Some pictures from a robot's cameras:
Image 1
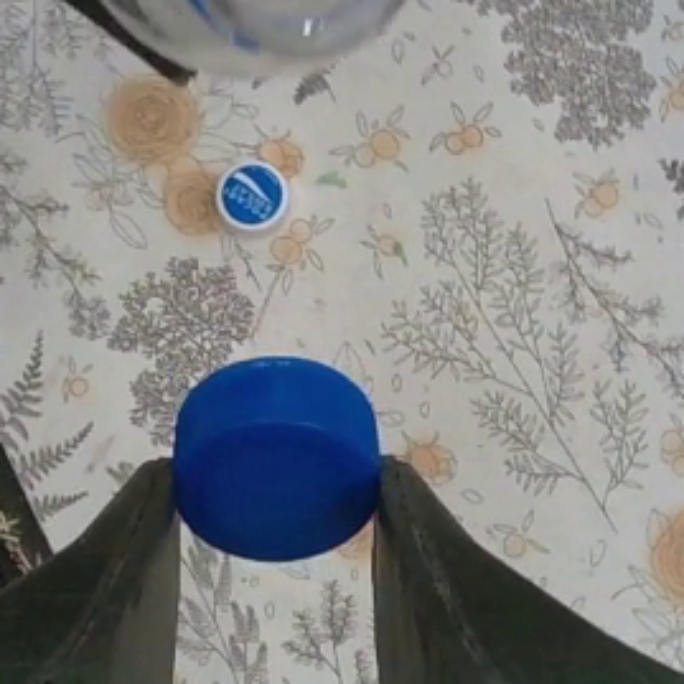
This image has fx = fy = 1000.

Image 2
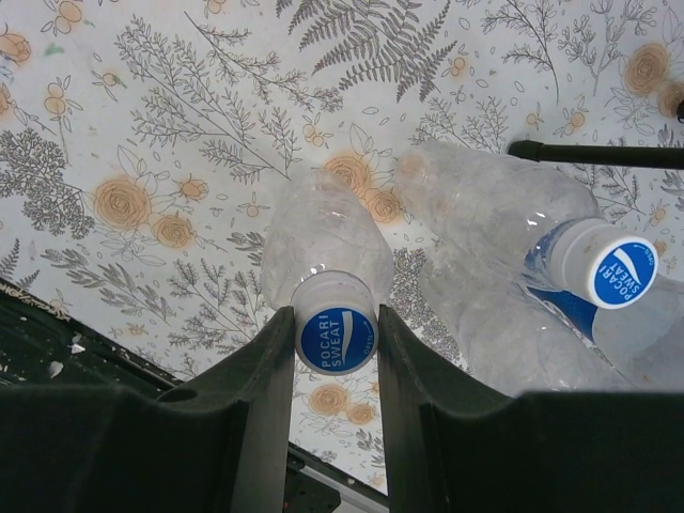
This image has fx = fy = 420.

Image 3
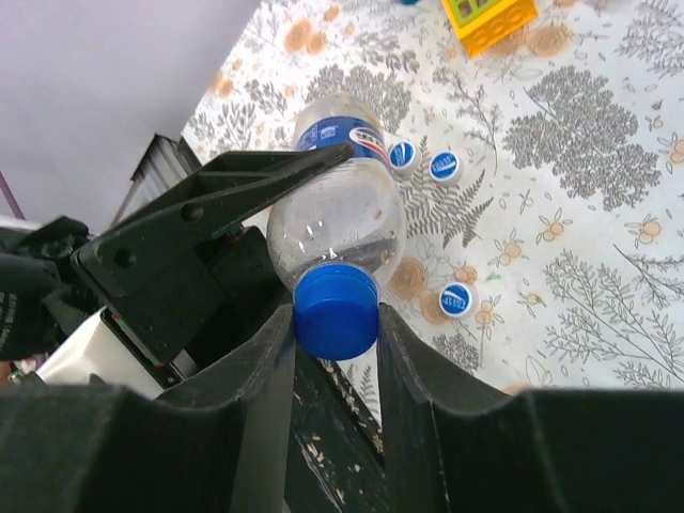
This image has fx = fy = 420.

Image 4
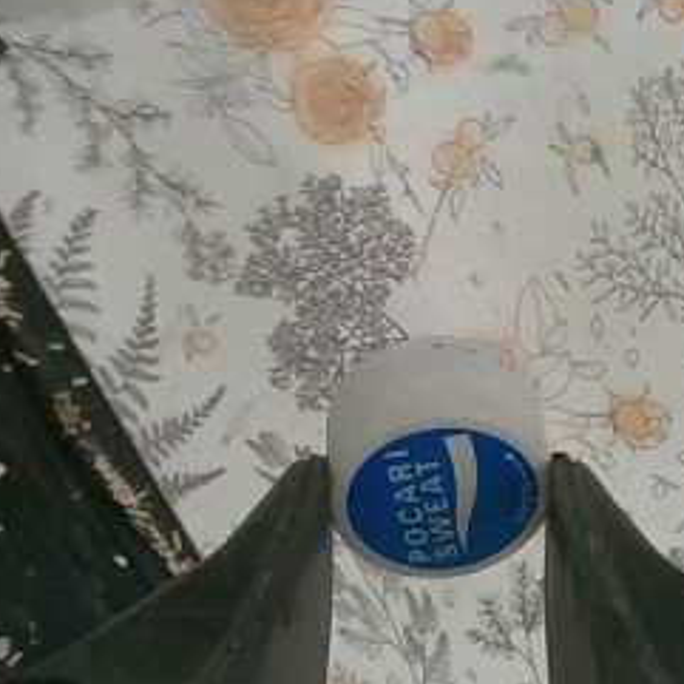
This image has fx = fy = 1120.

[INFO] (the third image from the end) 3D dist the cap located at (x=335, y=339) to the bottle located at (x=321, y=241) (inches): 2.4
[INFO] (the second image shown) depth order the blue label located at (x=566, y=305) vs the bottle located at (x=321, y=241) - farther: blue label
